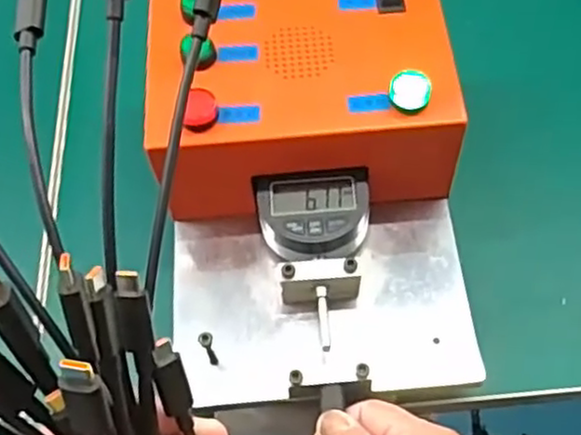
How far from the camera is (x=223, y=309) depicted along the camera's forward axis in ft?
1.16

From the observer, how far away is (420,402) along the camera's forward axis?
0.34 metres

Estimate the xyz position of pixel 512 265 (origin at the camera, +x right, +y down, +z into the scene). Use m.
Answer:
(0.128, 0.028, 0.392)

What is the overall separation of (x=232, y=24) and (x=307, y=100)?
61 millimetres

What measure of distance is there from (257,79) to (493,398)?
0.20 meters

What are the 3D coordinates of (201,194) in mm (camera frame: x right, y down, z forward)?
(-47, -12, 380)

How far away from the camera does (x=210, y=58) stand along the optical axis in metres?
0.35

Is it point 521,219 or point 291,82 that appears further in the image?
point 521,219

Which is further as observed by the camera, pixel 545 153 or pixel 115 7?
pixel 545 153

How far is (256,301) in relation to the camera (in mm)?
353

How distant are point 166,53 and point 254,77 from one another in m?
0.05

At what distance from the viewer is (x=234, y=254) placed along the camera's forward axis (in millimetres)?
370

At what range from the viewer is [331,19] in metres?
0.36

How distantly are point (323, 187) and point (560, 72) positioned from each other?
21.9 cm

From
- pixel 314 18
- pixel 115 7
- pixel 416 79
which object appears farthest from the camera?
pixel 314 18

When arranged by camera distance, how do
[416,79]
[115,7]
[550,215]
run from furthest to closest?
[550,215], [416,79], [115,7]

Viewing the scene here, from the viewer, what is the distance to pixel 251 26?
36.1 centimetres

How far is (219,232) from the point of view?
378 millimetres

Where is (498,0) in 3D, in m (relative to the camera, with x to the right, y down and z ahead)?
(0.149, -0.154, 0.495)

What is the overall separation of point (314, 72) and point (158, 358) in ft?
0.57

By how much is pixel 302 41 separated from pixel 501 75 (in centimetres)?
17.7

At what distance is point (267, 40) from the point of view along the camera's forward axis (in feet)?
1.17
